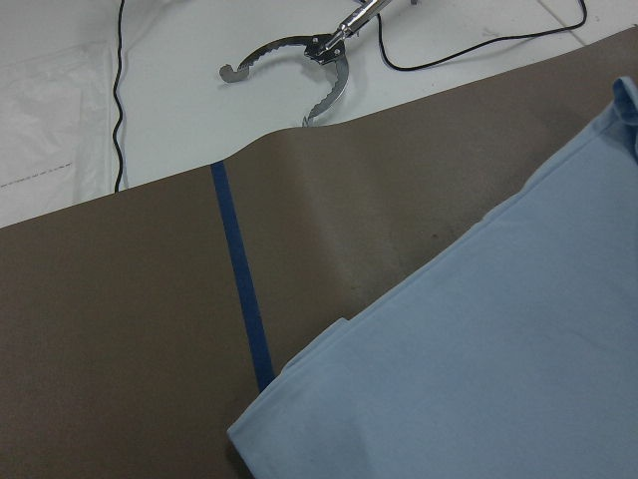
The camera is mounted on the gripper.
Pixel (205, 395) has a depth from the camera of 0.253 m.
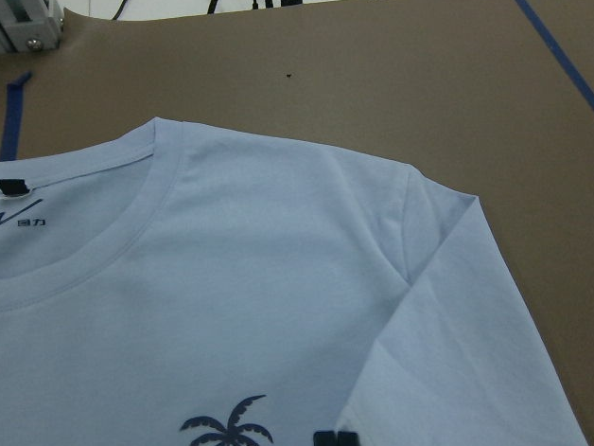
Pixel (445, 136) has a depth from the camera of 0.296 m.
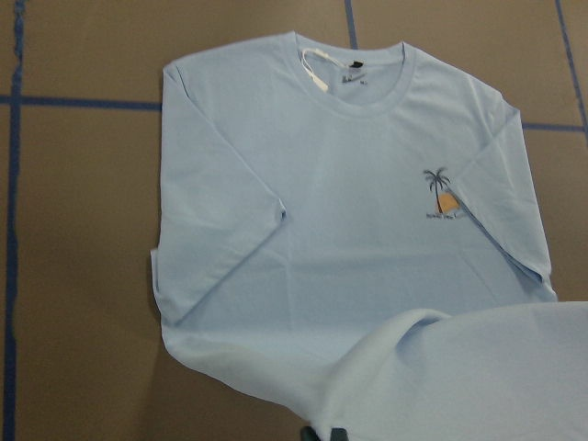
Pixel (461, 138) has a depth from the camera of 0.600 m.
